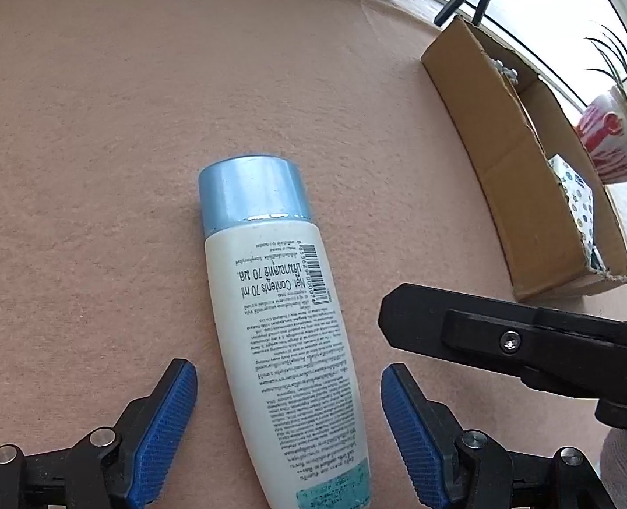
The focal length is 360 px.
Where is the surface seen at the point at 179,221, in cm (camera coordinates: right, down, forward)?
(-5.4, -1.4, 13.9)

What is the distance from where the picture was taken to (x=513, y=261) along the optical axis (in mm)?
228

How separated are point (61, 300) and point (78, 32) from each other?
0.553ft

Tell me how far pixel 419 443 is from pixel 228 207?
3.82 inches

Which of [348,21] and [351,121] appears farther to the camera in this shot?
[348,21]

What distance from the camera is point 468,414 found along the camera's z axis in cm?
16.7

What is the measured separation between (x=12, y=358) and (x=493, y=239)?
0.928ft

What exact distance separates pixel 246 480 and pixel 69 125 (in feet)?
0.56

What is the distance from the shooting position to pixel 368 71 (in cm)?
25.2

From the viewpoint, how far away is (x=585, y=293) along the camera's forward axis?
0.785ft

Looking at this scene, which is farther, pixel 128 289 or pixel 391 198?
pixel 391 198

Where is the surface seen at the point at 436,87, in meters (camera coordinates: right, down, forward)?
(0.116, -0.156, 0.297)

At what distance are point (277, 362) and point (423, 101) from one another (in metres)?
0.25

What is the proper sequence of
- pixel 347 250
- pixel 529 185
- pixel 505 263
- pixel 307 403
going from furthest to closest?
pixel 505 263 → pixel 529 185 → pixel 347 250 → pixel 307 403

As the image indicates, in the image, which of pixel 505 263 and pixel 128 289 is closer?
pixel 128 289

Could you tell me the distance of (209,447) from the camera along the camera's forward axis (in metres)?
0.11

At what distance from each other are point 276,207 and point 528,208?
18.5cm

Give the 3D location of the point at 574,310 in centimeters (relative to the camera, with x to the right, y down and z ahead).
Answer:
(24.9, 4.9, 27.1)

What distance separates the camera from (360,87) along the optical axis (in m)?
0.24

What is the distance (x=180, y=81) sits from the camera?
0.17 m

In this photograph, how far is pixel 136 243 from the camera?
0.417 ft

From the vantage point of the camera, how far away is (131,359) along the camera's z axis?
0.11 metres

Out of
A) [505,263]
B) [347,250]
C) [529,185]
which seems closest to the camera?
[347,250]
